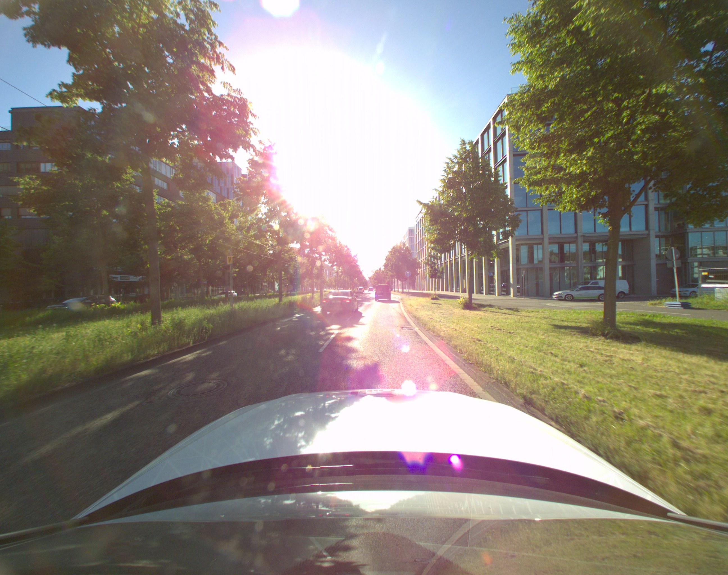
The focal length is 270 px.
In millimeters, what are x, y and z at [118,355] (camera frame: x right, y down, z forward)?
(-4559, 1260, 4964)

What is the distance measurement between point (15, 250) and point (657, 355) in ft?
115

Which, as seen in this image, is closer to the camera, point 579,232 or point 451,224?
point 451,224

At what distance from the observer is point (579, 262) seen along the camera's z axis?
3276cm

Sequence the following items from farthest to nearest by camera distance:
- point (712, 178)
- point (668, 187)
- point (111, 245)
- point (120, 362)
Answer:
1. point (111, 245)
2. point (668, 187)
3. point (712, 178)
4. point (120, 362)

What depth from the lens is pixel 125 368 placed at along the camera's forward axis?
4778mm

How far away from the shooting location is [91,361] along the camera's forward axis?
178 inches

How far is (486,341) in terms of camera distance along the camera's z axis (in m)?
6.42

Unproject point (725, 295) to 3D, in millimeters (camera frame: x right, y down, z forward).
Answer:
(17797, 476, 13620)

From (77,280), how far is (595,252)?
236 feet

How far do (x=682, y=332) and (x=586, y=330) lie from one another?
2.47 meters

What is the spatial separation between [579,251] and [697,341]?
32.4 m

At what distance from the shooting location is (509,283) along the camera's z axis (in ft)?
136

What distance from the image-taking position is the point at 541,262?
3484cm

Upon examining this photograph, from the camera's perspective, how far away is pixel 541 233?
109ft

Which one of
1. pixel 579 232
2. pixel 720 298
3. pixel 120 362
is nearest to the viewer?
pixel 120 362

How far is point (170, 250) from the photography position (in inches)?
1036

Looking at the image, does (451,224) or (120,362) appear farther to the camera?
(451,224)

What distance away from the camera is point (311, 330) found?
9654 millimetres

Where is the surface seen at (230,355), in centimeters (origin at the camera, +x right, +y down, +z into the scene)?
(-312, 155, 611)

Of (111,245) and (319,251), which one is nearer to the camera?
(111,245)

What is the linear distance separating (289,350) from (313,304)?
14.7 m

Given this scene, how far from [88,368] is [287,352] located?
3.35 meters
